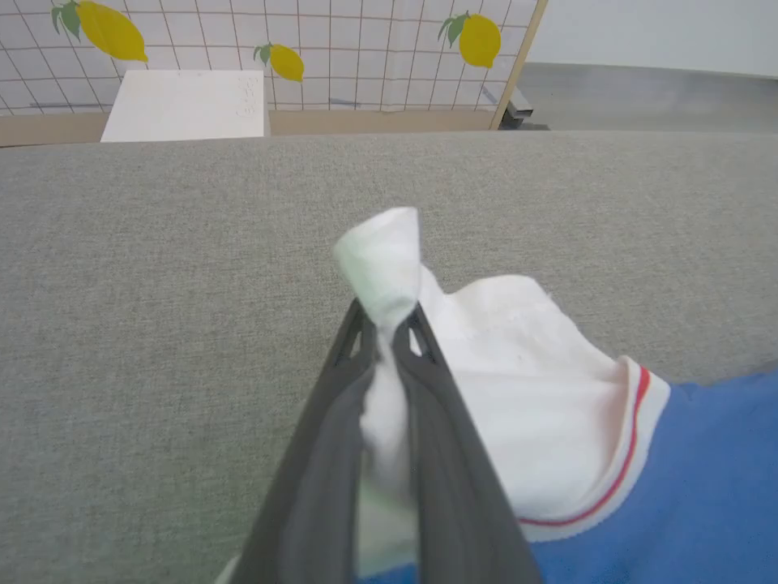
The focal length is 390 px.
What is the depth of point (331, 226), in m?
0.19
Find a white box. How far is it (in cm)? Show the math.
Pixel: (185, 106)
Opposite edges: (113, 106), (267, 103)
Size in pixels = √((267 - 113)² + (106 - 103)²) = 154 px
True size ≈ 23.1 cm
Depth = focal length · true size / size in pixels = 390 · 23.1 / 154 = 58.5 cm
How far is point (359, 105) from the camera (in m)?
0.74
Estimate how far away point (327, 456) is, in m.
0.06
